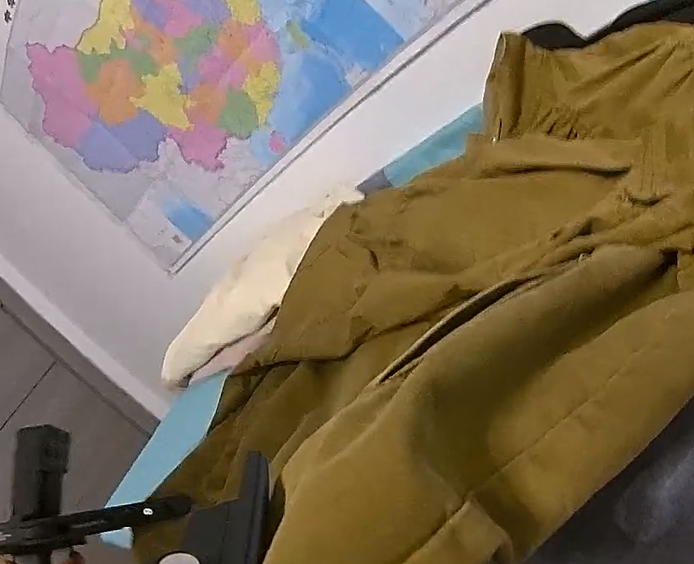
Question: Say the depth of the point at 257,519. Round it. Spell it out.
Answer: four inches

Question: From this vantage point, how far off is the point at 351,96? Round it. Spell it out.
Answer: twenty-seven inches

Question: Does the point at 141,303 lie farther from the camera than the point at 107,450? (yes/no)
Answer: no

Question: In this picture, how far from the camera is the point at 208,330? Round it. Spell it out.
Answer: twenty-eight inches

